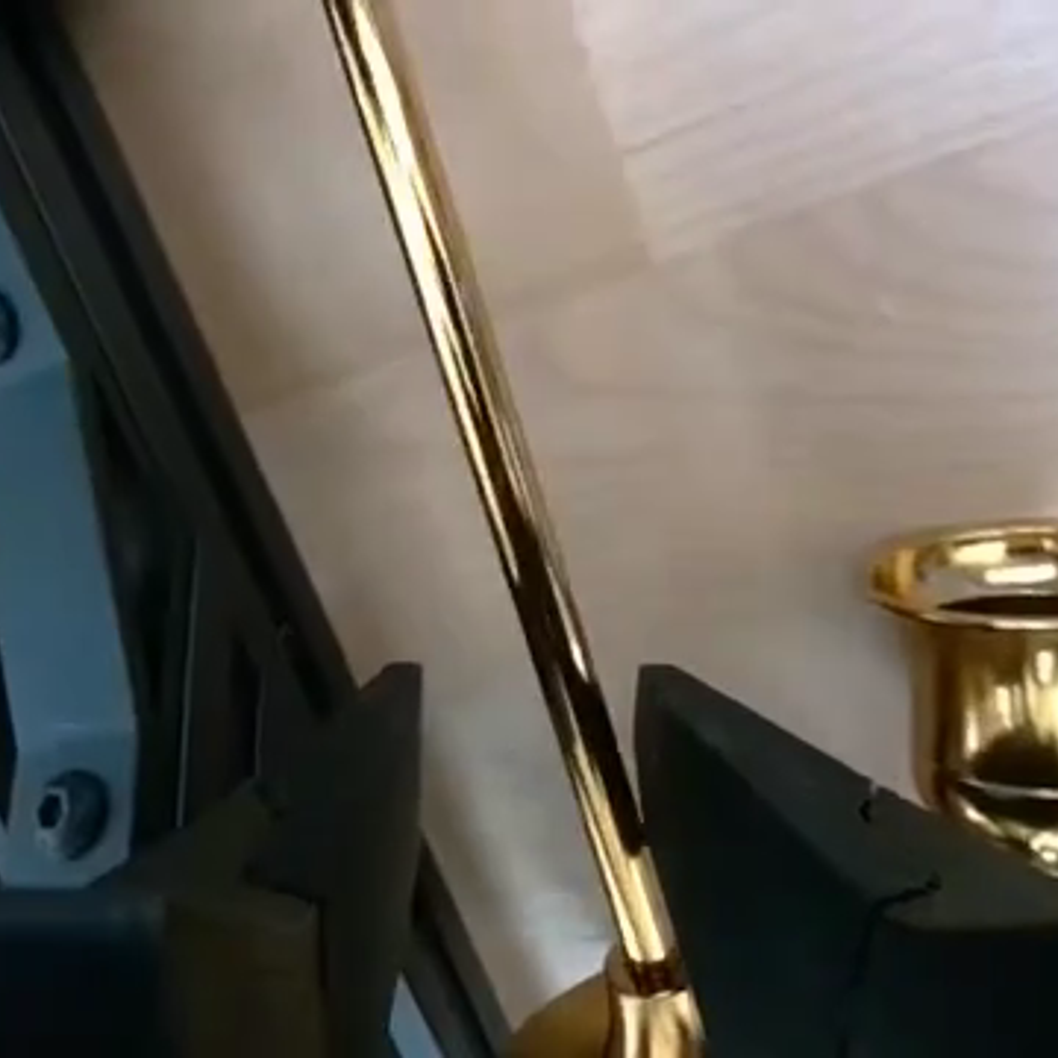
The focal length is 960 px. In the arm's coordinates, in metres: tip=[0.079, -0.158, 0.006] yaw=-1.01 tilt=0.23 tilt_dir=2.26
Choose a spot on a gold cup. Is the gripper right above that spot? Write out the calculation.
Gold cup: at (1047, 692)
Spot straight below the gripper: (532, 680)
Offset right in the image ≈ 0.054 m
Offset up in the image ≈ 0.006 m
Image right, in the arm's axes = (cos(yaw), sin(yaw)) = (cos(-1.01), sin(-1.01)) = (0.532, -0.847)
Image up, in the arm's axes = (-sin(yaw), cos(yaw)) = (0.847, 0.532)
Move = offset right × image right + offset up × image up = 0.054 × (0.532, -0.847) + 0.006 × (0.847, 0.532) = (0.034, -0.043) m
Target = tip + move = (0.079, -0.158) + (0.034, -0.043) = (0.113, -0.201) m
Length of the move = √(0.034² + (-0.043)²) = 0.055 m
Lined up (within 0.02 m)? 0.055 ≥ 0.02, so no
